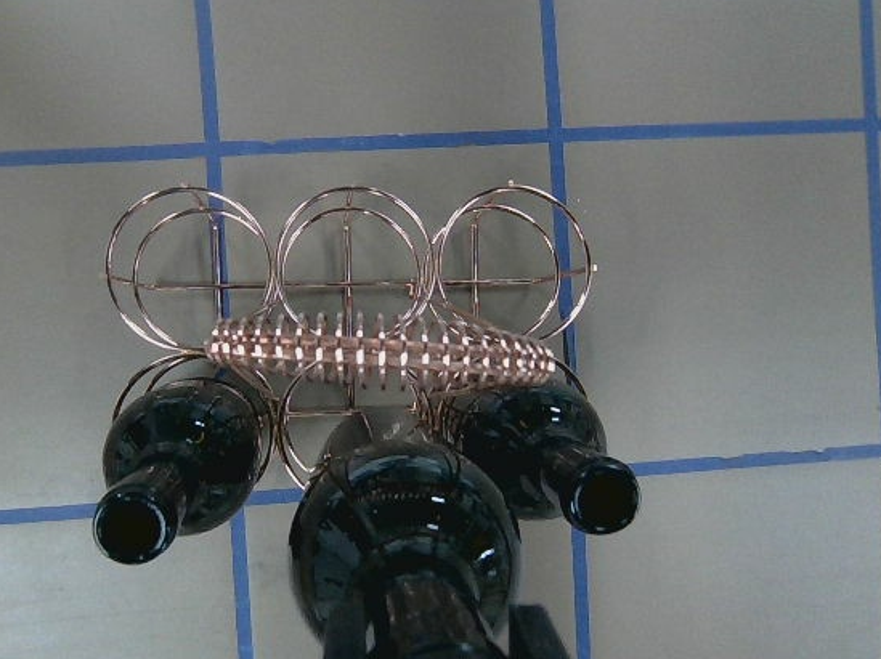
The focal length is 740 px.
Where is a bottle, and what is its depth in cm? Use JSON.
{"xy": [183, 449], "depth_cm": 31.4}
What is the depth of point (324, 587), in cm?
21.8
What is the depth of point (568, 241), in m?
0.520
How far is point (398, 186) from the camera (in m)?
0.510
